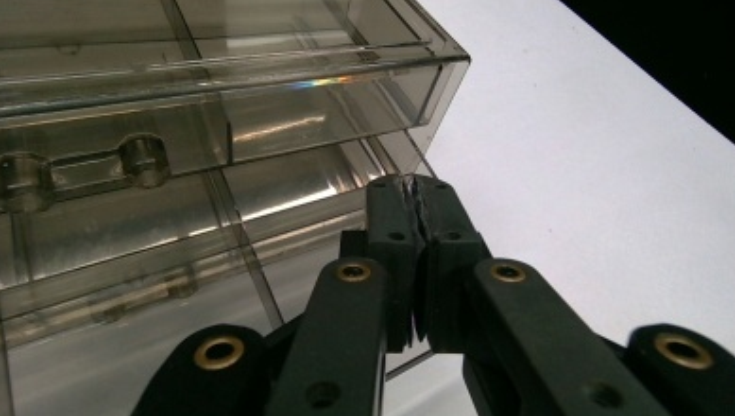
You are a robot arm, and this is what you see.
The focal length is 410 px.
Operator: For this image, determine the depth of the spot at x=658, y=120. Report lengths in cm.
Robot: 35.5 cm
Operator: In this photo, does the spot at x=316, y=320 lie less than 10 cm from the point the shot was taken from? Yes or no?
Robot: yes
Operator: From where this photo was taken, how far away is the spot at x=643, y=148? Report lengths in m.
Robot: 0.321 m
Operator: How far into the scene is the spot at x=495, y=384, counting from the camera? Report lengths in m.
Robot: 0.072 m
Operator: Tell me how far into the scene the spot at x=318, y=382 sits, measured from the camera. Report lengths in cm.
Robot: 5.2 cm
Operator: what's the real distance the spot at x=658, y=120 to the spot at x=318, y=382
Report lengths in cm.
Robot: 41.5 cm
